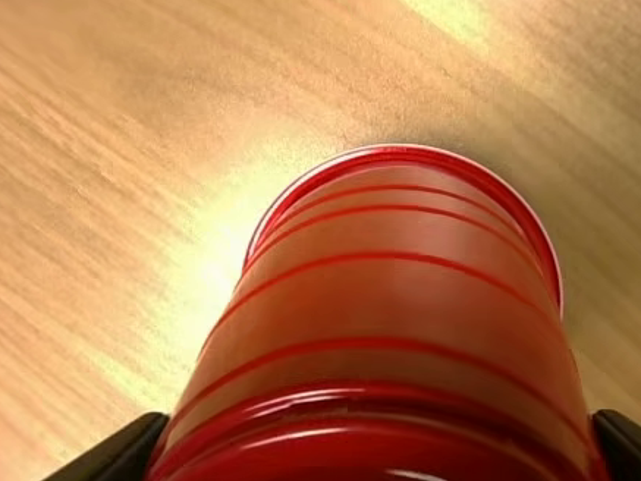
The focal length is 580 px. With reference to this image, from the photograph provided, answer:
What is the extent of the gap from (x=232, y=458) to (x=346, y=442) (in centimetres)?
1.5

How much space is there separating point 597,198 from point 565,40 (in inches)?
1.88

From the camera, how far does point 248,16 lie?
180 millimetres

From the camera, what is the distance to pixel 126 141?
7.62 inches

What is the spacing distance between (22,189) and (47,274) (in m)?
0.030

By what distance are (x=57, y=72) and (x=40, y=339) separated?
3.60 inches

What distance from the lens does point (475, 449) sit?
69 millimetres

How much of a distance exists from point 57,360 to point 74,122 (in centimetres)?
8.2

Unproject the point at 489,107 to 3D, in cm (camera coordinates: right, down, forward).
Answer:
(5.1, -4.0, 16.9)

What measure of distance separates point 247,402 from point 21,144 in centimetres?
16.4

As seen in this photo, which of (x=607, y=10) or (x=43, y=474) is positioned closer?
(x=607, y=10)

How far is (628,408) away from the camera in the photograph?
171 millimetres

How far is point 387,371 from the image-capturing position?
0.074 m

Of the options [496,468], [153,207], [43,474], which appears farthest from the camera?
[43,474]

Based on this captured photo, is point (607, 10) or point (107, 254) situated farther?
point (107, 254)

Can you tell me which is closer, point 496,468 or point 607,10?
point 496,468

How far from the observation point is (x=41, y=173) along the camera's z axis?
20.1 centimetres

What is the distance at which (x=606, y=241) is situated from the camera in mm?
167

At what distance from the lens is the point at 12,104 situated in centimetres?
20.0

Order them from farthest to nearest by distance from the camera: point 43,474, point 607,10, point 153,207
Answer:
1. point 43,474
2. point 153,207
3. point 607,10

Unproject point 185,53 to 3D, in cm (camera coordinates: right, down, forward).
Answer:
(-4.2, -5.9, 18.6)

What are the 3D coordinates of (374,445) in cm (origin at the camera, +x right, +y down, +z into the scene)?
(0.7, 2.5, 6.9)

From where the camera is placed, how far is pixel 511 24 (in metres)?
0.165
